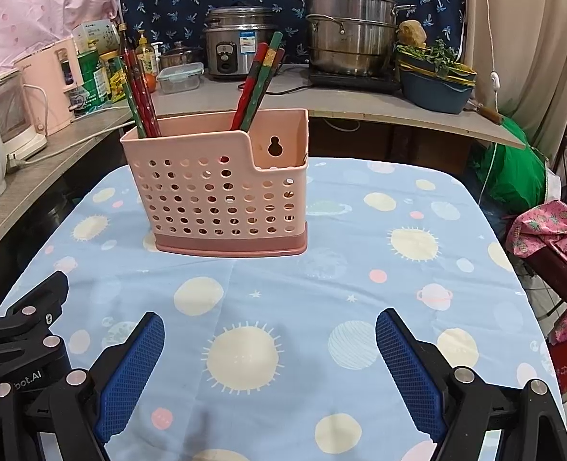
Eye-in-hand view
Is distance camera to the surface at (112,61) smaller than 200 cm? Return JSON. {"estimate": true}
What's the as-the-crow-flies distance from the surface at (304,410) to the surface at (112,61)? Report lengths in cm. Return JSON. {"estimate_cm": 118.4}
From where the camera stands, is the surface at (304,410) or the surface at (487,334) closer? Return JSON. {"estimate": "surface at (304,410)"}
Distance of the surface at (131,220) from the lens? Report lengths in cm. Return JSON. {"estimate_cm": 39.5}
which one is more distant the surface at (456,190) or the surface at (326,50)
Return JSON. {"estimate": "surface at (326,50)"}
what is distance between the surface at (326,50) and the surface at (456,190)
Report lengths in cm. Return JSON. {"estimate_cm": 58.1}
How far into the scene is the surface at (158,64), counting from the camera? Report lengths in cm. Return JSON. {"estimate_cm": 97.6}
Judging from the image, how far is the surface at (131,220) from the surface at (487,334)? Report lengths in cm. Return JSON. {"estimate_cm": 47.7}
